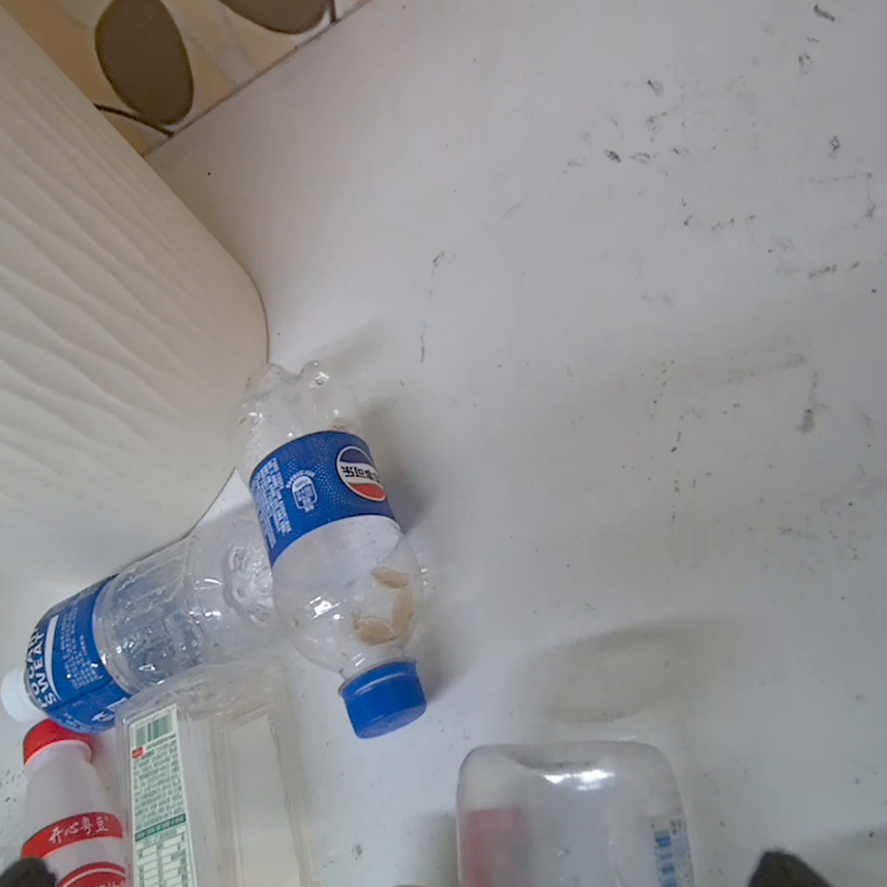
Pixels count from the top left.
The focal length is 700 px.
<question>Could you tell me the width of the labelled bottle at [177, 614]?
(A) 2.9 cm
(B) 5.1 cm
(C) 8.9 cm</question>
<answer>(B) 5.1 cm</answer>
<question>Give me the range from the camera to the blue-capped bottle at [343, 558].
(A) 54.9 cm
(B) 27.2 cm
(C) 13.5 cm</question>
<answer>(B) 27.2 cm</answer>
